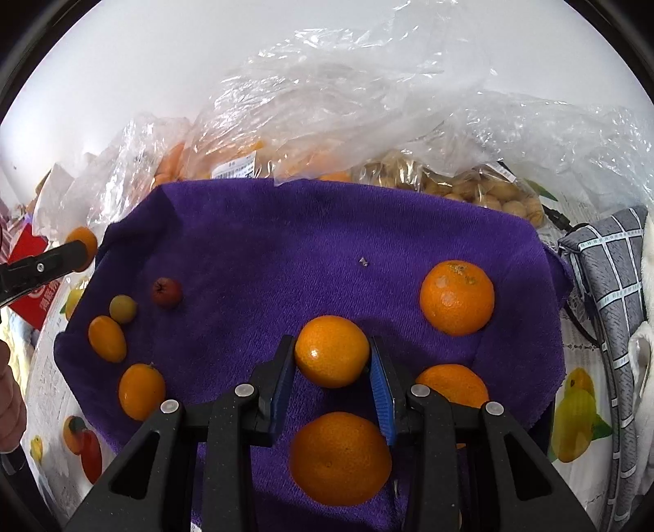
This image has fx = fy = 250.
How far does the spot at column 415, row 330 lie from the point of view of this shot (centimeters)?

13.1

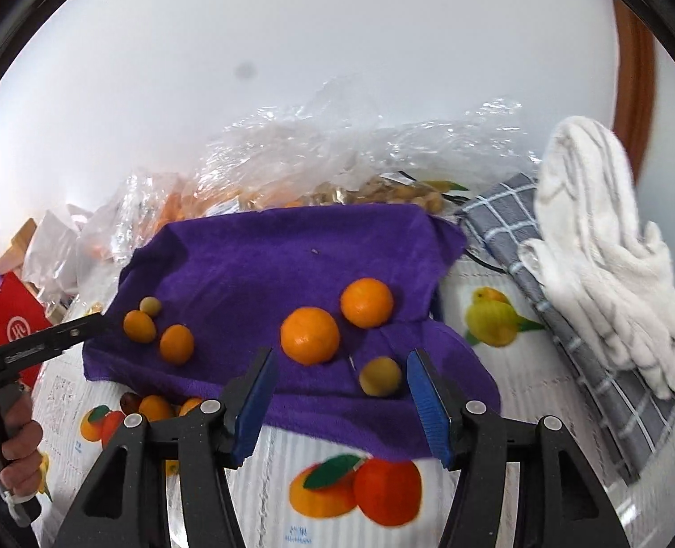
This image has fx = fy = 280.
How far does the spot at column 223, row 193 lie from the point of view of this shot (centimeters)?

33.0

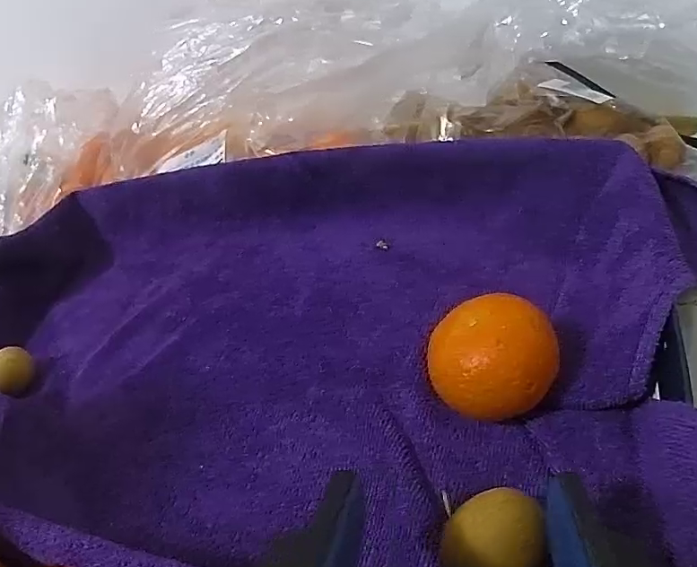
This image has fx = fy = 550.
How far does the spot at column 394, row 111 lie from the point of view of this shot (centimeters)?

26.9

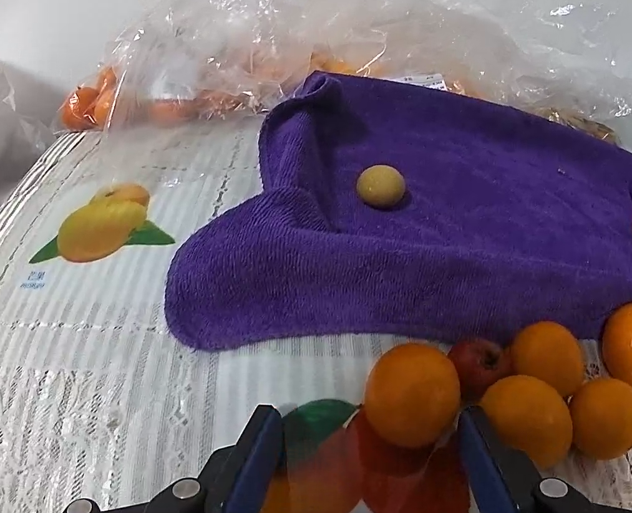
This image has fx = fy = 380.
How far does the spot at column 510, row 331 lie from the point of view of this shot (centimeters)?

14.1

